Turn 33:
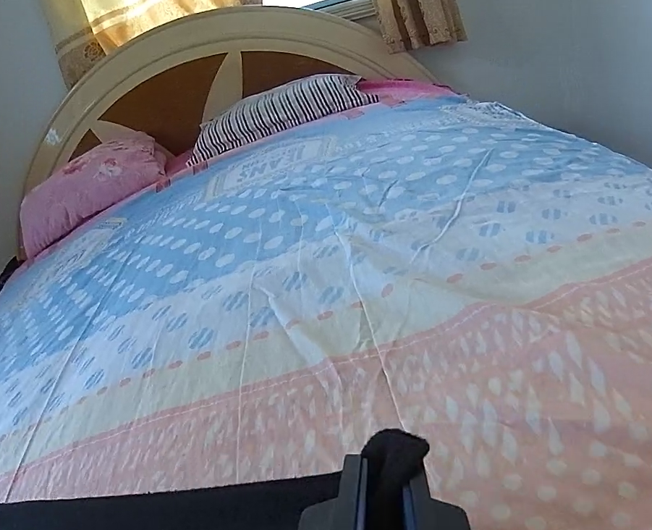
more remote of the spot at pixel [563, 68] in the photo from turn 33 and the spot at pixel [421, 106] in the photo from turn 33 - The spot at pixel [563, 68] in the photo from turn 33.
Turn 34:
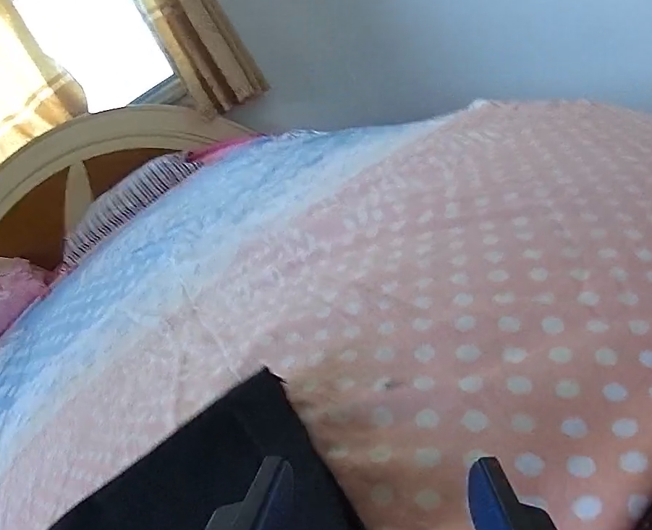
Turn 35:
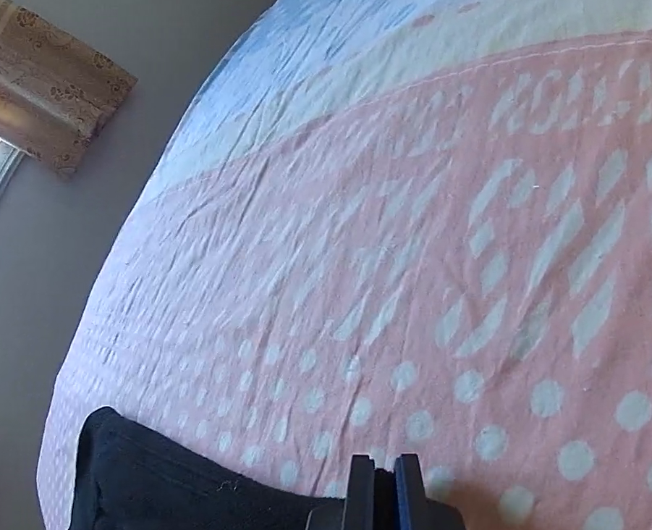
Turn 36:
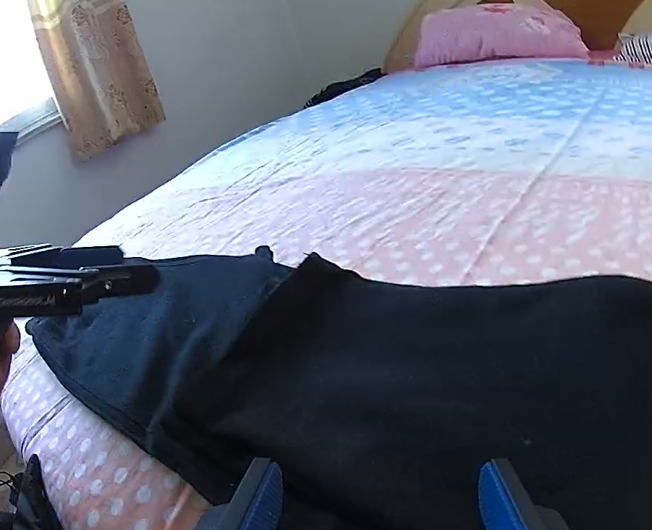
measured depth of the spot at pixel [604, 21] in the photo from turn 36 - 130.2 centimeters.
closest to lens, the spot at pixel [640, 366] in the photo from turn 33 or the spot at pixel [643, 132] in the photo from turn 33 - The spot at pixel [640, 366] in the photo from turn 33.
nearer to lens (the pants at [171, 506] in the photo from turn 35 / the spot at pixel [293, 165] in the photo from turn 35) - The pants at [171, 506] in the photo from turn 35.
